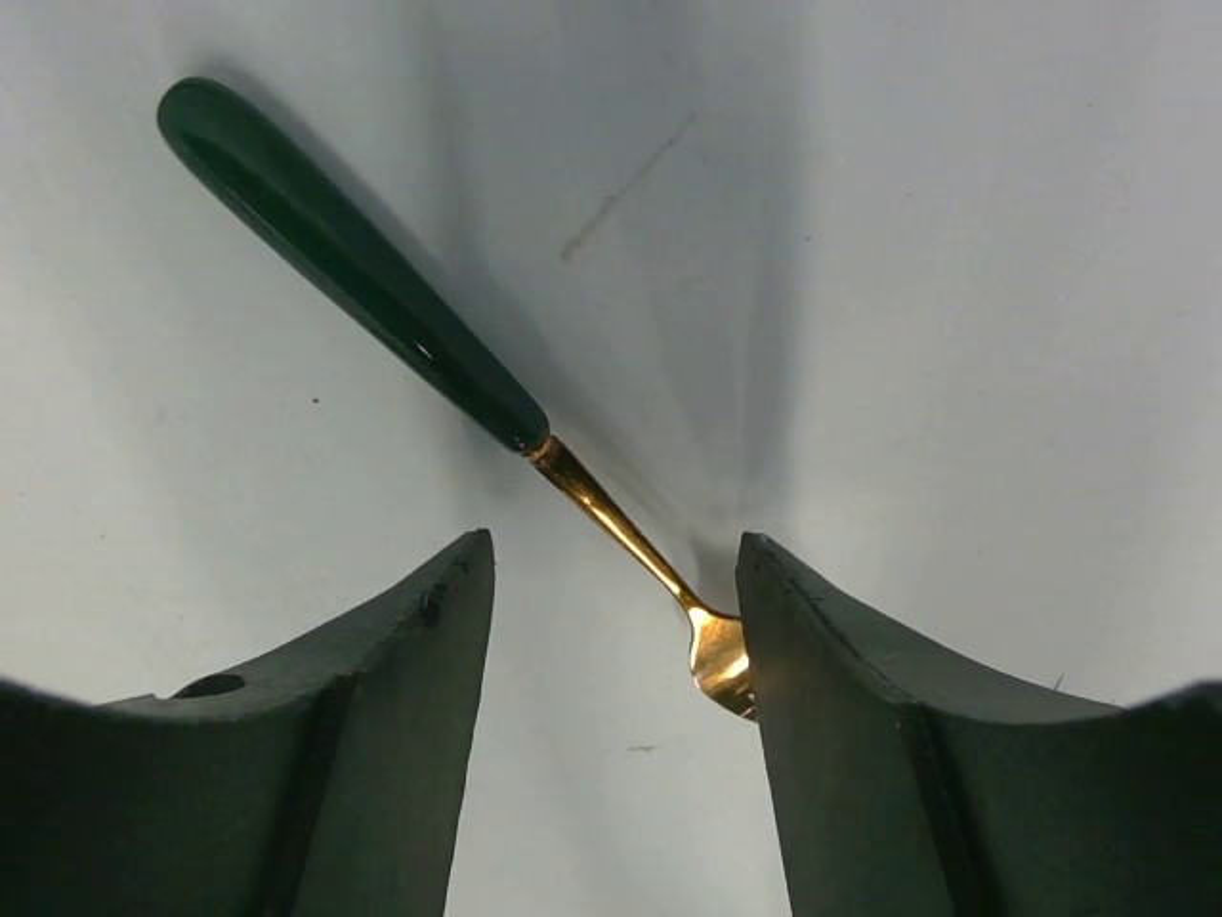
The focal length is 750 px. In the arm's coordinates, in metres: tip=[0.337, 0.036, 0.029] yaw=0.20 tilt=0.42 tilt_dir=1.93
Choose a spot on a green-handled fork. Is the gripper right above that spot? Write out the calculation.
Green-handled fork: pixel (222, 138)
Going straight down, the gripper lands at: (618, 518)
Error right in the image ≈ -0.063 m
Error up in the image ≈ 0.075 m
Image right, in the arm's axes = (cos(yaw), sin(yaw)) = (cos(0.20), sin(0.20)) = (0.980, 0.199)
Image up, in the arm's axes = (-sin(yaw), cos(yaw)) = (-0.199, 0.980)
Move = error right * image right + error up * image up = -0.063 * (0.980, 0.199) + 0.075 * (-0.199, 0.980) = (-0.077, 0.061) m
Goal = tip + move = (0.337, 0.036) + (-0.077, 0.061) = (0.260, 0.097) m
Length of the move = sqrt((-0.077)^2 + 0.061^2) = 0.098 m
Lined up (within 0.02 m)? 0.098 >= 0.02, so no
